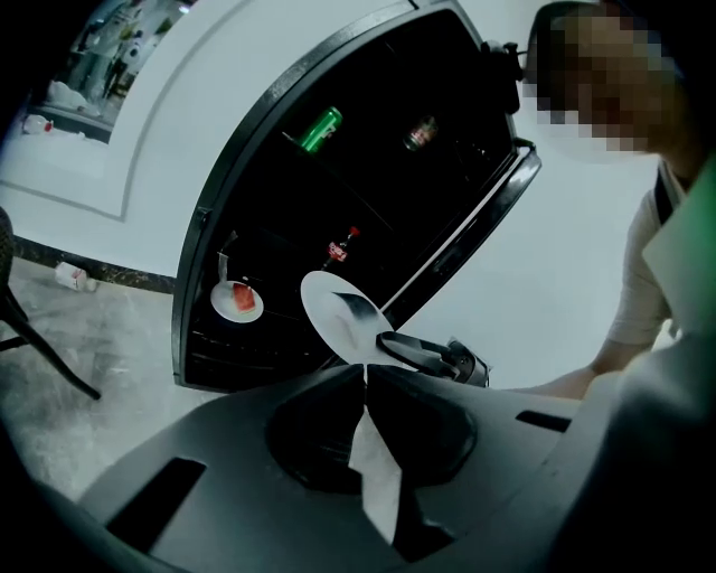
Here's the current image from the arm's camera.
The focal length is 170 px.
Between the open black fridge at x=280, y=223 and the held plate at x=335, y=318, how far is it? A rough figure will do.
=> ~0.38 metres
What's the depth to the spot at x=458, y=346? A rough figure will do.
=> ~0.20 metres
So how far away from us is the open black fridge at x=280, y=223 in this picture? A rough figure will do.
=> ~0.42 metres
How far does the camera sit from the held plate at x=335, y=318? A rough figure will do.
=> ~0.17 metres
Give me the range from the camera to the spot at x=272, y=367. A rough figure will do.
=> ~0.46 metres
depth from camera for the spot at x=413, y=341
A rough figure will do.
=> ~0.19 metres
